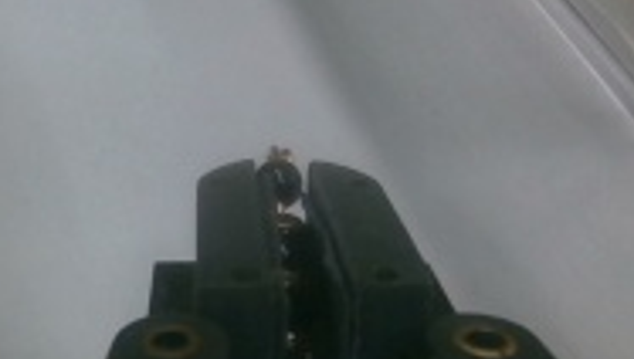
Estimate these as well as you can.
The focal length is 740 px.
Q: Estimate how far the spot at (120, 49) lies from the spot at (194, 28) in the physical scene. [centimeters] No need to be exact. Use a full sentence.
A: The Euclidean distance from the spot at (194, 28) to the spot at (120, 49) measures 2 cm.
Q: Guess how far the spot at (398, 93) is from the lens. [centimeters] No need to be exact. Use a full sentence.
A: Looking through the camera, the spot at (398, 93) is about 18 cm away.
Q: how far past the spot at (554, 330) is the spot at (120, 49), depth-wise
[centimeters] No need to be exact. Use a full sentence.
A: The spot at (120, 49) is more remote from the camera than the spot at (554, 330) by 4 cm.
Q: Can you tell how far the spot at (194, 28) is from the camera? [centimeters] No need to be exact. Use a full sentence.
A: The estimated depth of the spot at (194, 28) from the camera is 19 cm.
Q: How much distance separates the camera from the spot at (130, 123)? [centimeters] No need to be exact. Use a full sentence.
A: Relative to the camera, the spot at (130, 123) sits at a depth of 17 cm.
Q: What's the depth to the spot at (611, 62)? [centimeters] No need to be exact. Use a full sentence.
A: The z-distance from the camera to the spot at (611, 62) is 18 cm.
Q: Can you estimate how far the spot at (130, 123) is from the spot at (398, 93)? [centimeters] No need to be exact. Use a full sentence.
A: The 3D distance between the spot at (398, 93) and the spot at (130, 123) comes to 6 cm.
